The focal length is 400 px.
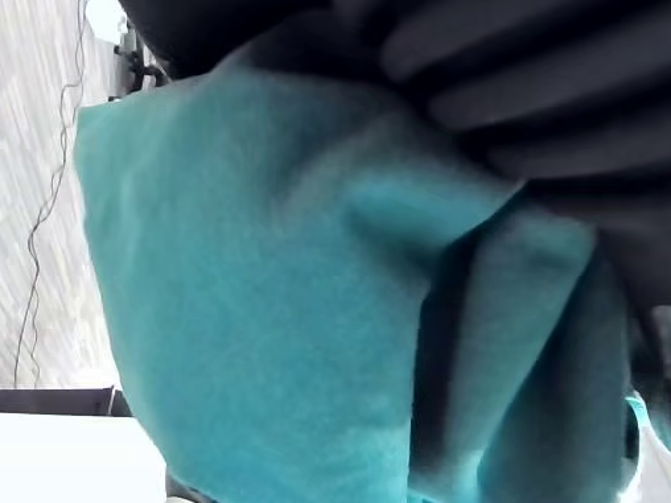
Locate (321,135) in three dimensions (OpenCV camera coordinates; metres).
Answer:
(-0.002, -0.018, 0.065)

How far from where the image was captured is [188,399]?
0.269 ft

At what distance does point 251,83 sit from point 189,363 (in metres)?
0.052

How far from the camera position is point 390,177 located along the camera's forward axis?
6.2 cm

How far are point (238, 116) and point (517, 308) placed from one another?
0.056 m

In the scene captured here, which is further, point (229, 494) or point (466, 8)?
point (229, 494)

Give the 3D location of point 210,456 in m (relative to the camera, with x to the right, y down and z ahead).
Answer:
(-0.025, 0.041, 0.083)

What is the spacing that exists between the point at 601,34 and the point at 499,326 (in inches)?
1.74

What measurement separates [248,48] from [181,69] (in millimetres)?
22

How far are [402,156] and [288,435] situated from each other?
0.054 meters

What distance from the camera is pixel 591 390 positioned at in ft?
0.229

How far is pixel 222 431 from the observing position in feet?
0.264

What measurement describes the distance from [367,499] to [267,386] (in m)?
0.029

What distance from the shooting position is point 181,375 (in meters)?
0.081

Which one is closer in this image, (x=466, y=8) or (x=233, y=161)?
(x=466, y=8)

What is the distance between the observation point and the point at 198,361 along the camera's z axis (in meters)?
0.079

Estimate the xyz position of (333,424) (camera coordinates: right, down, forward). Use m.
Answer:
(0.000, 0.031, 0.071)

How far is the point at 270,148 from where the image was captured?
0.066 meters

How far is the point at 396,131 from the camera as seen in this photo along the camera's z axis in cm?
6.4

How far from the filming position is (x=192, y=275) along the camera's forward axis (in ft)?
0.248

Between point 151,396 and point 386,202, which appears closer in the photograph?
point 386,202
